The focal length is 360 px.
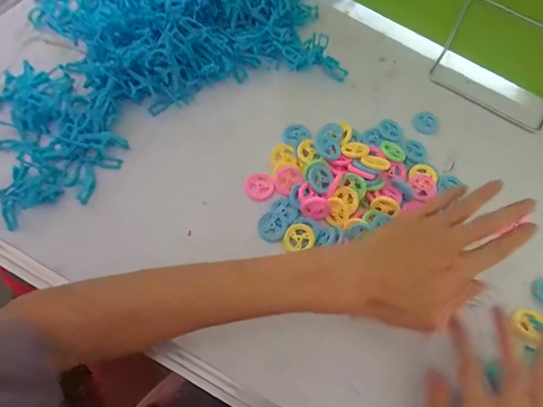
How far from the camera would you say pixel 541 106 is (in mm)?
402

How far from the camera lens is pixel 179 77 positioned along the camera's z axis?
1.346 ft

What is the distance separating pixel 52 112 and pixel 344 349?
37.6cm

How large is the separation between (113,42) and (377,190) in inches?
12.53

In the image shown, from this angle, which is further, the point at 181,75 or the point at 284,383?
the point at 181,75

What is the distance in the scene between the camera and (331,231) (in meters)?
0.342

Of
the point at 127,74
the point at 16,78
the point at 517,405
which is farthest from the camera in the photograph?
the point at 16,78

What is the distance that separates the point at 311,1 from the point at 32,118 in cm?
35.6

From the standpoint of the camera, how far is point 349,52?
0.443 metres

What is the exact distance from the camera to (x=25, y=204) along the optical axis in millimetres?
377

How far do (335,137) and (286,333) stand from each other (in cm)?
20.6

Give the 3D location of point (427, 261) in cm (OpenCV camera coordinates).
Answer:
(11.5, 4.3, 25.2)

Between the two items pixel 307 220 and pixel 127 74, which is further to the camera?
pixel 127 74

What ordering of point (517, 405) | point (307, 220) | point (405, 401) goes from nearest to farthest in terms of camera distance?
point (517, 405)
point (405, 401)
point (307, 220)

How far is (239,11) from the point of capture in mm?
431

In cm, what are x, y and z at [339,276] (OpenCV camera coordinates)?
(4.8, 5.1, 24.6)

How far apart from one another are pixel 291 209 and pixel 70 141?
0.761 feet

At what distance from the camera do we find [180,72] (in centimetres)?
40.9

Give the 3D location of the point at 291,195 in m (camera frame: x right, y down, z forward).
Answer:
(0.022, -0.008, 0.364)

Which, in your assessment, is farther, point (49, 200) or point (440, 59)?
point (440, 59)

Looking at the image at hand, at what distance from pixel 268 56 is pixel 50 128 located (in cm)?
24.5

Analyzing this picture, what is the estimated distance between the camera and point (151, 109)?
41.2cm

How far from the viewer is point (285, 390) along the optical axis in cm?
30.6
